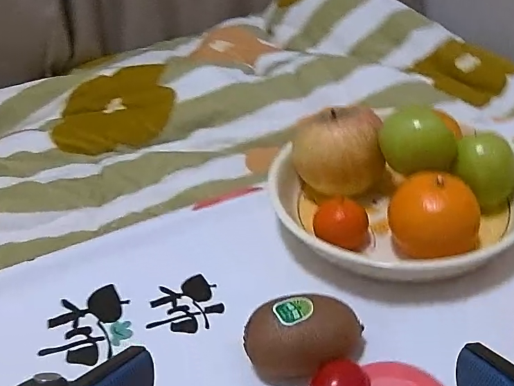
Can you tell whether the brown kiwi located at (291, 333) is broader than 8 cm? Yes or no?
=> No.
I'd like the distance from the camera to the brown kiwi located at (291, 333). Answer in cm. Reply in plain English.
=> The depth of the brown kiwi located at (291, 333) is 27 cm.
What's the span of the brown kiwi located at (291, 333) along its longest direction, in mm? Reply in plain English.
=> The real-world length of the brown kiwi located at (291, 333) comes to approximately 61 mm.
